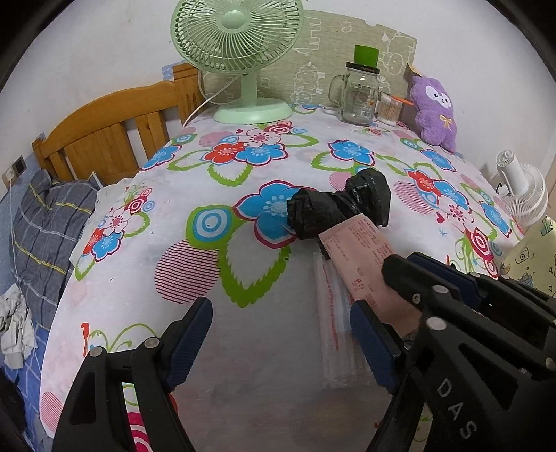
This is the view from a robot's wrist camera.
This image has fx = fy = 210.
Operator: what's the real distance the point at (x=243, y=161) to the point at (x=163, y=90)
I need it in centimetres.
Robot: Best guess: 41.6 cm.
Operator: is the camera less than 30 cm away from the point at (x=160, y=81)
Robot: Nope.
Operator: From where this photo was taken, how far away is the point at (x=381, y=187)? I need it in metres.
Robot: It's about 0.171 m away.
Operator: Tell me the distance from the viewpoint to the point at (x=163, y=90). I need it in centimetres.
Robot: It's 39.5 cm away.
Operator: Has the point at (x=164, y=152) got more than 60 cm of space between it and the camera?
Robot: Nope.
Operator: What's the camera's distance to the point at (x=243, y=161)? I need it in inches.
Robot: About 10.4 in.
